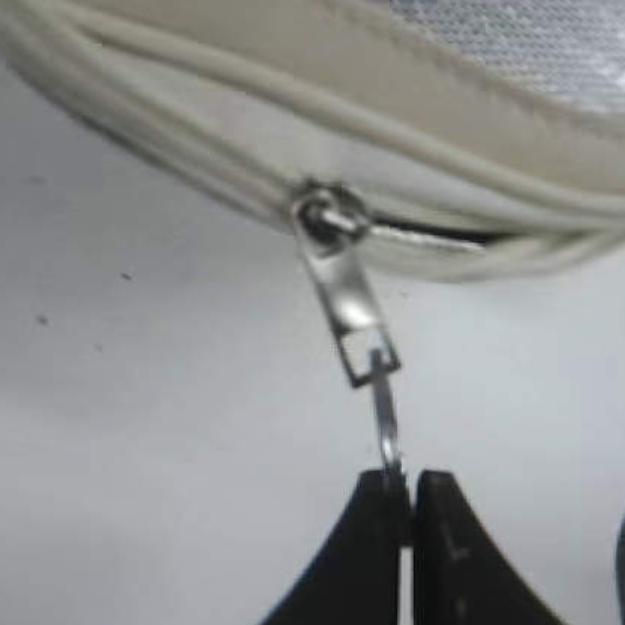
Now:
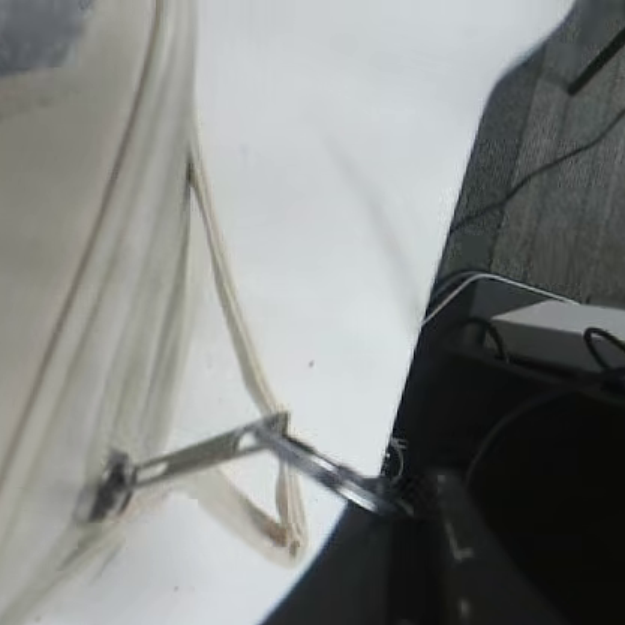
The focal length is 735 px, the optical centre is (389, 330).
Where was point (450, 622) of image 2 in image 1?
on the gripper
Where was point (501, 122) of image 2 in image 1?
out of view
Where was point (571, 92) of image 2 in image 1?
out of view
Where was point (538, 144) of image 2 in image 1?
out of view
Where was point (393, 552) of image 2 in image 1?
on the gripper
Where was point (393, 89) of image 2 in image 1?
out of view
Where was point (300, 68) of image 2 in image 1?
out of view
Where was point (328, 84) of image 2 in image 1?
out of view
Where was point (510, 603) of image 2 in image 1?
on the gripper
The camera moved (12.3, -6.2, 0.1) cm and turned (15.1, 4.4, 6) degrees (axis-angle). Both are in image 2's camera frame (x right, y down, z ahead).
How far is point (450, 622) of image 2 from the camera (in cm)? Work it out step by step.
Match in image 1: it moves with the camera, so can't triangulate
Estimated depth ≈ 7.7 cm
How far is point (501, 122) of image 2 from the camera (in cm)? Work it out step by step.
Match in image 1: out of view, so can't triangulate
Estimated depth ≈ 113.8 cm
